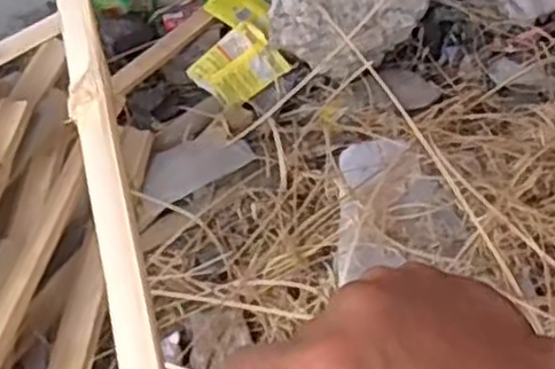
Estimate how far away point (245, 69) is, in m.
1.143
